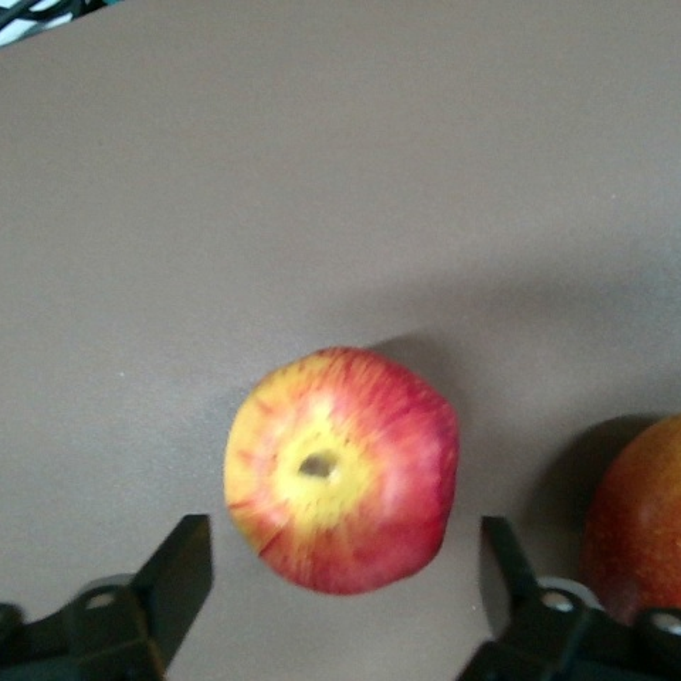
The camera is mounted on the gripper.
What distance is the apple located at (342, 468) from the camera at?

Estimated at 5.8 in.

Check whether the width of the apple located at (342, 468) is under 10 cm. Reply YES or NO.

YES

